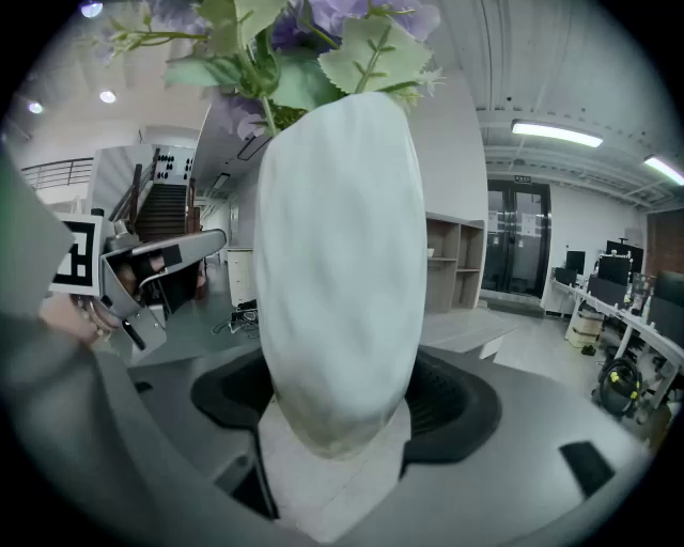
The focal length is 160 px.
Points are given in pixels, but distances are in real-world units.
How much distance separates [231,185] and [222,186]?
0.261 meters

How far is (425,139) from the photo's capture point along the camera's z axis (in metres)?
1.052

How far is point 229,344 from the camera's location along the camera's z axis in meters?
1.096

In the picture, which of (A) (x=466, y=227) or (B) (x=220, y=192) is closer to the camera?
(A) (x=466, y=227)

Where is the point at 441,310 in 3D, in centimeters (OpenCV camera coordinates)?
(63.9, 26.5, 93.0)

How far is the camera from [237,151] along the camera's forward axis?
7.429 ft

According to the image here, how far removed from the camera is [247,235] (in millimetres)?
3370

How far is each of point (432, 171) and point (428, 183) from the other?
0.106m

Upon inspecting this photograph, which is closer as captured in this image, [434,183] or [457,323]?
[457,323]

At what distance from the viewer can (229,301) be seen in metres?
1.883

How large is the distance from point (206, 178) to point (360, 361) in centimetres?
512.0

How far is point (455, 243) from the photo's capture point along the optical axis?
839mm

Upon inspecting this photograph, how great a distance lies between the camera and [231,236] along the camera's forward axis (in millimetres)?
4056

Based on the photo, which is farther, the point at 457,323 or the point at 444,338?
the point at 457,323

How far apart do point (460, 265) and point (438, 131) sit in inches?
43.76

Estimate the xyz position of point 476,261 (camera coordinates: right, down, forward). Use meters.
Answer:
(0.899, -0.055, 0.908)

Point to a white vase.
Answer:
(338, 278)

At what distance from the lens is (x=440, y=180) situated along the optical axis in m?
1.059
